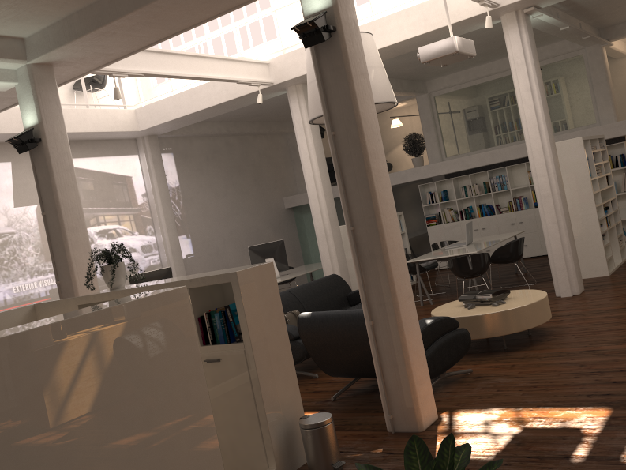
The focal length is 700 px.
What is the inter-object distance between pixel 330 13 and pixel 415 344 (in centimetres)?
333

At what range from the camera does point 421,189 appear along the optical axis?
19936 mm

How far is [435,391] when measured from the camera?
8058mm

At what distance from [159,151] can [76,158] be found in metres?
2.27

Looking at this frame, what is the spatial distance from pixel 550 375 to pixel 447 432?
1.77 meters

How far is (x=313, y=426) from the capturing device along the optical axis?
6.21 m

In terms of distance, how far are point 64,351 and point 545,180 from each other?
30.7ft

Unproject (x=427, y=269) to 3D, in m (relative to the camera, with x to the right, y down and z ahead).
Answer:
(2.43, 0.73, 14.80)

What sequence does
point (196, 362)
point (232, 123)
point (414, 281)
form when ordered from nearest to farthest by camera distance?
point (196, 362), point (414, 281), point (232, 123)

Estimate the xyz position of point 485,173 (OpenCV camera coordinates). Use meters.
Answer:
(4.71, -1.69, 19.04)

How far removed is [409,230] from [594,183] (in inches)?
456

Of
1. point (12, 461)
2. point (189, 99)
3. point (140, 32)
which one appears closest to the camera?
point (12, 461)

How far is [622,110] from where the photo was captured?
2062cm

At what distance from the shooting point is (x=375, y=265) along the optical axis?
6.80 m

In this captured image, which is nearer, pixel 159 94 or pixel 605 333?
pixel 605 333

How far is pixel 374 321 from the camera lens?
6.90 meters

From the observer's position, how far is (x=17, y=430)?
173 inches

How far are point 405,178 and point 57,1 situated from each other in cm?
1266

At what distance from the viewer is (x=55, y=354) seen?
4671 millimetres

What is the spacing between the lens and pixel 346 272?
14.9 m

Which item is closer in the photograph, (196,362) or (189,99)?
(196,362)

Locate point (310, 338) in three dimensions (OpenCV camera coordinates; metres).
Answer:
(-0.03, 1.23, 8.33)

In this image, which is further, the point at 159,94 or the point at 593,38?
the point at 159,94
